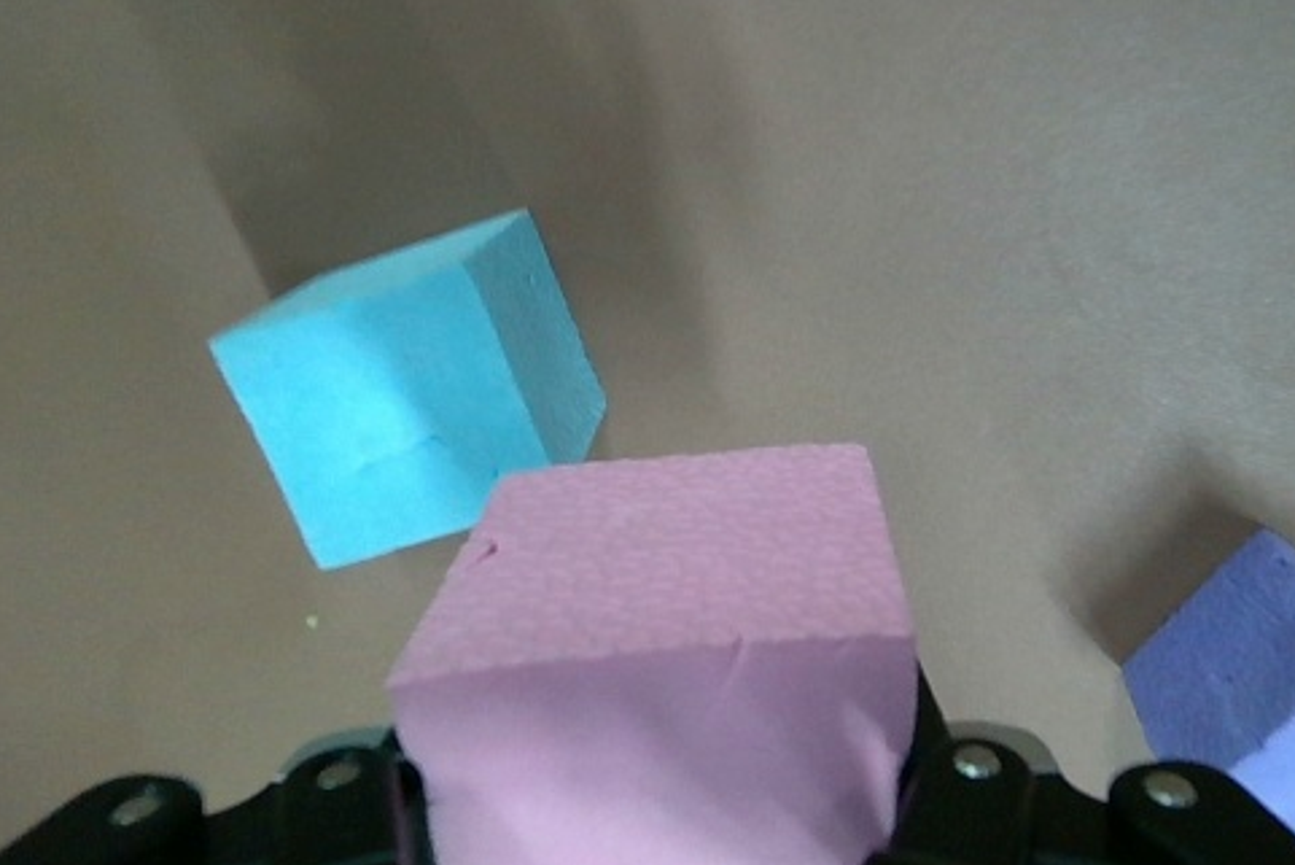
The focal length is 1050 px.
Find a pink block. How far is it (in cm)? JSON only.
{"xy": [655, 677], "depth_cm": 11.6}
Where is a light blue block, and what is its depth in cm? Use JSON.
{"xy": [415, 375], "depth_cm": 22.3}
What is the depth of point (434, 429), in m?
0.226
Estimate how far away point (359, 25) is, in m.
0.262
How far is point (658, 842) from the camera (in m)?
0.120
